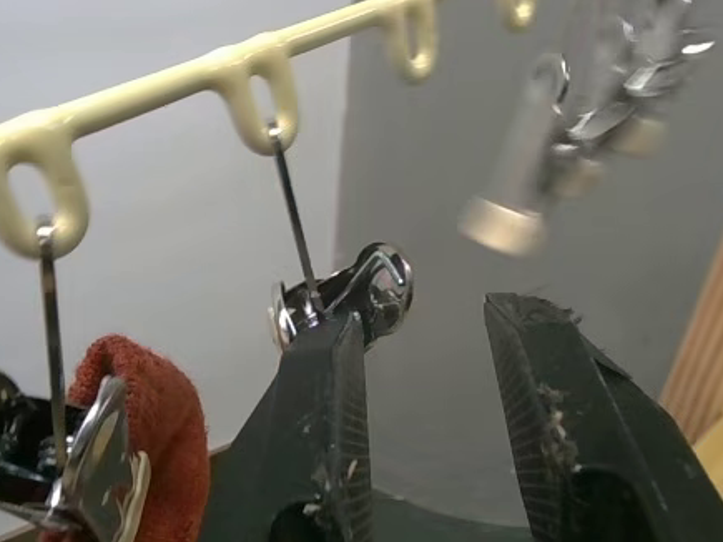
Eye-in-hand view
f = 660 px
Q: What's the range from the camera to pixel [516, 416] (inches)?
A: 3.1 in.
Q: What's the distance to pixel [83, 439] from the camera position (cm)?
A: 12.3 cm.
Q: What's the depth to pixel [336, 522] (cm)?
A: 6.6 cm.
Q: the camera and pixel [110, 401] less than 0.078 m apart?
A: No.
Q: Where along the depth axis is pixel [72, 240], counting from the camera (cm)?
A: 11.3 cm.
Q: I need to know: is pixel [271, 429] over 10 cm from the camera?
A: No.
